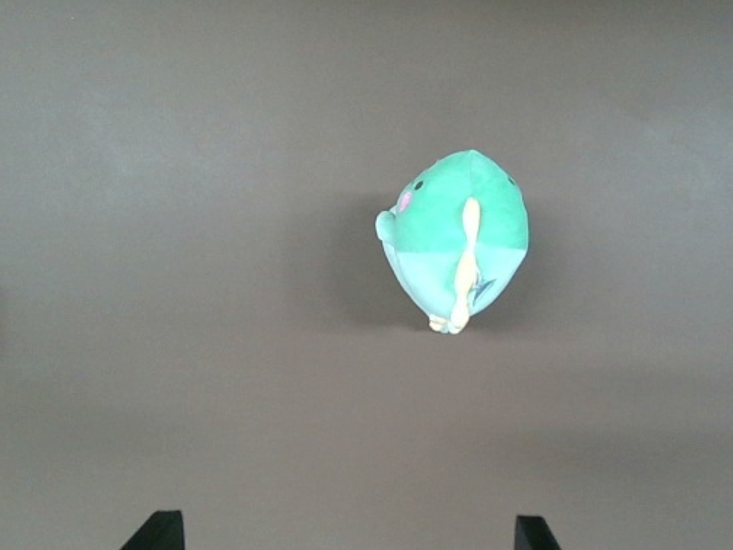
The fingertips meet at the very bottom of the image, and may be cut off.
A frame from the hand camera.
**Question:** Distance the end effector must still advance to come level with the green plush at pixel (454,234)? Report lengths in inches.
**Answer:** 9.7 inches

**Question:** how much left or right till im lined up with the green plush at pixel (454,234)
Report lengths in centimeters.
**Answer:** 5.7 centimeters right

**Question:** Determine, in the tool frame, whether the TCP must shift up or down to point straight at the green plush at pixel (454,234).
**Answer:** up

